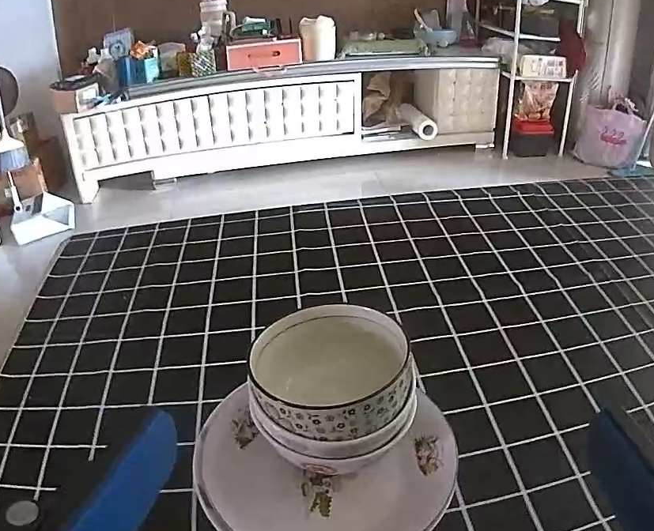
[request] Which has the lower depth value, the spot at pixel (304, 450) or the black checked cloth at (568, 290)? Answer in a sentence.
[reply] I'd say the spot at pixel (304, 450).
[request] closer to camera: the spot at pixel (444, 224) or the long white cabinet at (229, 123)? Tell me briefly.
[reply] The spot at pixel (444, 224), by the look of it.
